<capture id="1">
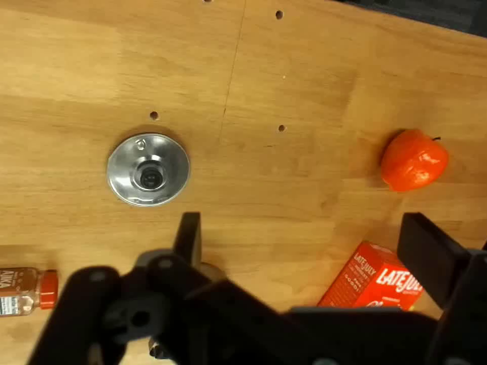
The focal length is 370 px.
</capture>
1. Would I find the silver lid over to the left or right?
left
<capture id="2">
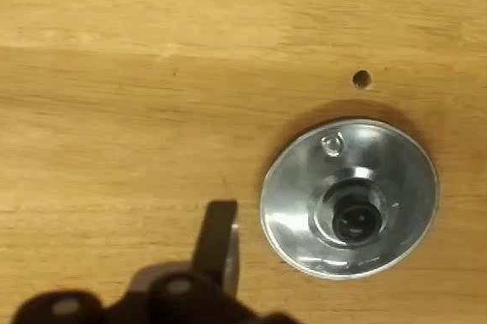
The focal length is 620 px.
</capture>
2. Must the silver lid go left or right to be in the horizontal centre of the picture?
left
